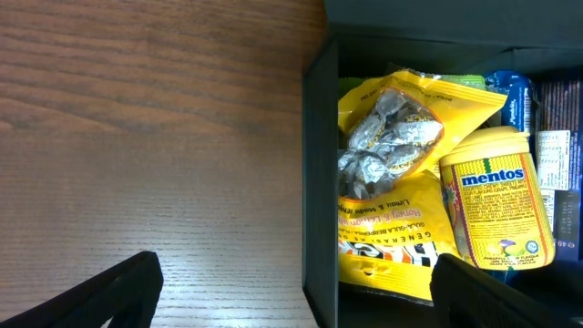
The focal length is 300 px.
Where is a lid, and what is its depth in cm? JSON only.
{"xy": [513, 23], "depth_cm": 18.9}
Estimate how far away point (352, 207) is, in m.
0.189
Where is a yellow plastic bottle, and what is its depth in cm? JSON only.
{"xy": [505, 241], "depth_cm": 18.6}
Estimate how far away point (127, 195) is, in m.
0.226
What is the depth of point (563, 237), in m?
0.209
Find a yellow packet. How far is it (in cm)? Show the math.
Position in the image: (395, 233)
Edges: (380, 196), (407, 296)
Size in pixels = √((407 - 380)² + (296 - 196)²) = 104 px
True size ≈ 6.8 cm
Depth = focal length × true size / size in pixels = 300 × 6.8 / 104 = 19.6 cm
